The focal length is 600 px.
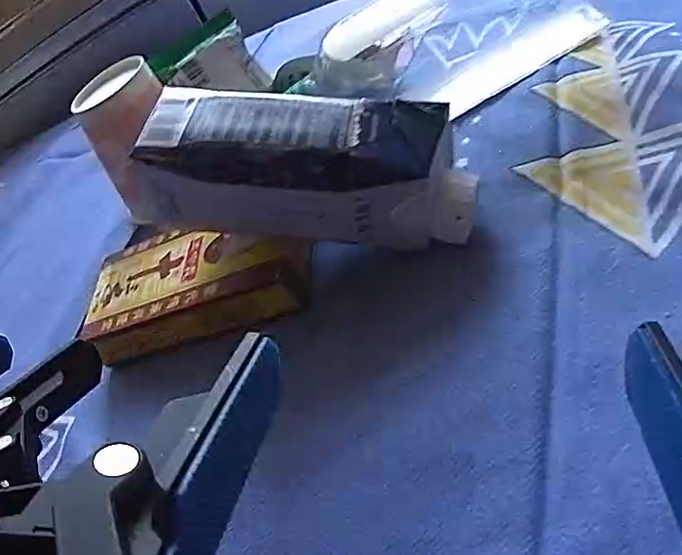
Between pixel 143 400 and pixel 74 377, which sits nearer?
pixel 74 377

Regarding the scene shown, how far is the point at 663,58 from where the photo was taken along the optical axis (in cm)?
21.7

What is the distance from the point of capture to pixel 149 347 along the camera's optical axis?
0.28 metres

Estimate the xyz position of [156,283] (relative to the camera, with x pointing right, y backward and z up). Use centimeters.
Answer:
(-8.8, -27.7, -0.5)

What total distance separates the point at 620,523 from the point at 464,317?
0.09 m

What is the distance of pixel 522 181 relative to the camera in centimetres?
23.6

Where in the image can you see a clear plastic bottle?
(473,10)

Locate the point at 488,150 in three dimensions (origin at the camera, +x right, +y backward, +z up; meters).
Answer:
(0.066, -0.257, 0.056)

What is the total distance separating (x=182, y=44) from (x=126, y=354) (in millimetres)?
197

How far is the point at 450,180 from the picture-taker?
0.21 metres

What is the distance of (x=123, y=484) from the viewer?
0.08 m

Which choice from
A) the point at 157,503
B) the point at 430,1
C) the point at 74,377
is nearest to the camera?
the point at 157,503

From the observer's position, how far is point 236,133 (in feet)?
0.71

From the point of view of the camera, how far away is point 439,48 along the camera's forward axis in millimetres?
320

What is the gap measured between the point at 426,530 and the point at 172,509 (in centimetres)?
11.2

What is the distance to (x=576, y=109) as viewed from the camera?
23.7 cm

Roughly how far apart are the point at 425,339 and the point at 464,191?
5.6 centimetres

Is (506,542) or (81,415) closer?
(506,542)
